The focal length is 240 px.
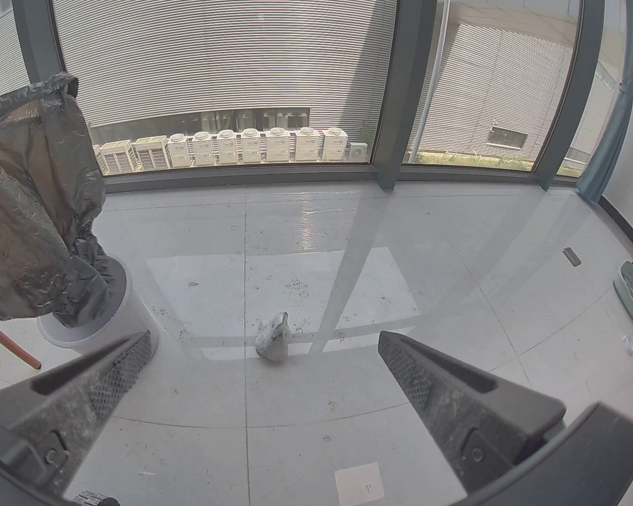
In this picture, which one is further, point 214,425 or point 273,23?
point 273,23

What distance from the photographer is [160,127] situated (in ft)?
2.723

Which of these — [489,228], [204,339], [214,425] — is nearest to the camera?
[214,425]

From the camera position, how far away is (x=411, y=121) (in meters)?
0.927

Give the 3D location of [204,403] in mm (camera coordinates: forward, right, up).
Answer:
(475, -238, -355)

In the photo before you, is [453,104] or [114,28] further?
[453,104]

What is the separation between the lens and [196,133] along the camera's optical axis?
89.9 cm

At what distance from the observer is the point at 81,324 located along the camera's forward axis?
0.294 m

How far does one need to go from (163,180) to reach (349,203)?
2.804 ft

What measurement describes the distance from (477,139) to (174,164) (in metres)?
1.684

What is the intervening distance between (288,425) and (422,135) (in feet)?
4.320

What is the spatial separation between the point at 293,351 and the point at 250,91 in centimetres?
96.5

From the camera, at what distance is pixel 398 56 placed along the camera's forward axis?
2.624ft

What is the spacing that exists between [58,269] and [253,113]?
93.8 cm

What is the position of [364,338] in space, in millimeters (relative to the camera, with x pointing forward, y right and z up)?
(650, 131, -228)

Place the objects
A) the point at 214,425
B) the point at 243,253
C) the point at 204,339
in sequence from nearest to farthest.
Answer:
1. the point at 214,425
2. the point at 204,339
3. the point at 243,253

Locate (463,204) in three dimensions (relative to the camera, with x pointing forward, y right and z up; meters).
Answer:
(1.142, 0.750, 0.223)

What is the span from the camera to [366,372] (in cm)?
58.9

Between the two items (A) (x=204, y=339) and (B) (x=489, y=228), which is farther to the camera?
(B) (x=489, y=228)

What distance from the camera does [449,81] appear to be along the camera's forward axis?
952 mm

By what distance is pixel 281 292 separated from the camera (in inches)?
27.98

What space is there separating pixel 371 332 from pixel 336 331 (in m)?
0.100

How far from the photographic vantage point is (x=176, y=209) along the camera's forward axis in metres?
0.881
